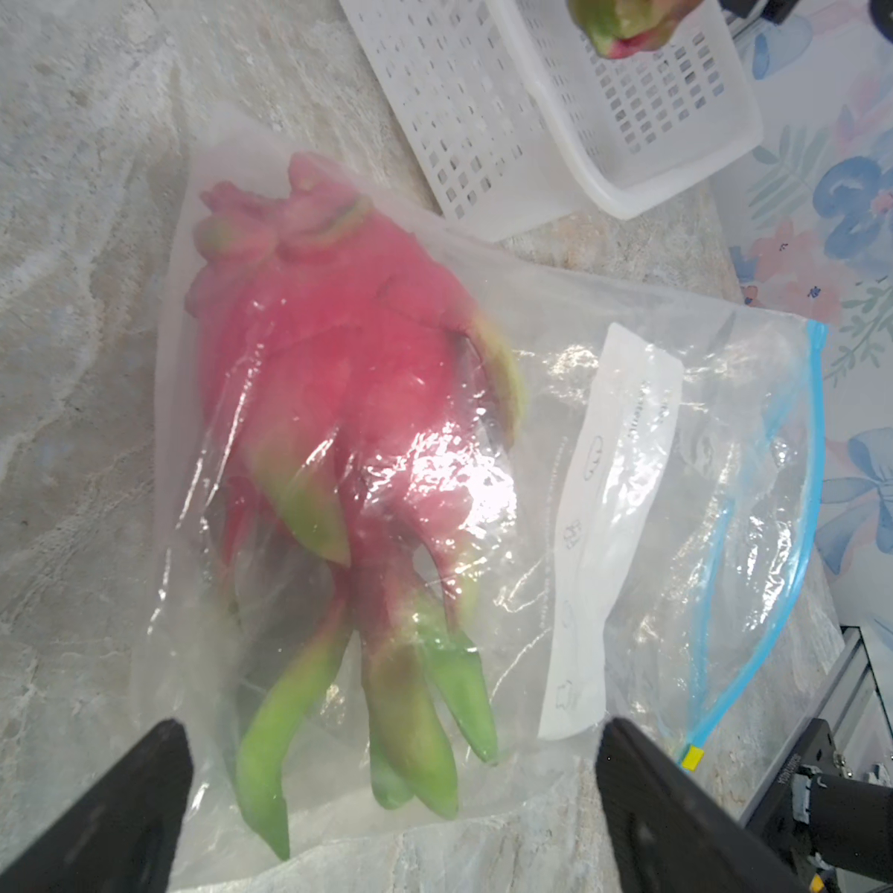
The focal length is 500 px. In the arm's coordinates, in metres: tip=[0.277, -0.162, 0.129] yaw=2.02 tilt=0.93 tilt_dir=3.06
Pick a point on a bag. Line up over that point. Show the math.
Bag: pixel (490, 463)
Spot straight below the gripper: (221, 678)
Error right in the picture ≈ 0.047 m
Error up in the picture ≈ 0.063 m
Picture right, in the arm's axes = (cos(yaw), sin(yaw)) = (cos(2.02), sin(2.02)) = (-0.434, 0.901)
Picture up, in the arm's axes = (-sin(yaw), cos(yaw)) = (-0.901, -0.434)
Move = error right · picture right + error up · picture up = 0.047 · (-0.434, 0.901) + 0.063 · (-0.901, -0.434) = (-0.077, 0.015) m
Target = tip + move = (0.277, -0.162) + (-0.077, 0.015) = (0.200, -0.147) m
Length of the move = √((-0.077)² + 0.015²) = 0.078 m
Lined up already (within 0.02 m)? 0.078 ≥ 0.02, so no
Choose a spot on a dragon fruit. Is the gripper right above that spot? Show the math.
Dragon fruit: pixel (356, 355)
Spot straight below the gripper: (221, 678)
Error right in the picture ≈ 0.001 m
Error up in the picture ≈ 0.084 m
Picture right, in the arm's axes = (cos(yaw), sin(yaw)) = (cos(2.02), sin(2.02)) = (-0.434, 0.901)
Picture up, in the arm's axes = (-sin(yaw), cos(yaw)) = (-0.901, -0.434)
Move = error right · picture right + error up · picture up = 0.001 · (-0.434, 0.901) + 0.084 · (-0.901, -0.434) = (-0.076, -0.036) m
Target = tip + move = (0.277, -0.162) + (-0.076, -0.036) = (0.201, -0.198) m
Length of the move = √((-0.076)² + (-0.036)²) = 0.084 m
Lined up (within 0.02 m)? 0.084 ≥ 0.02, so no
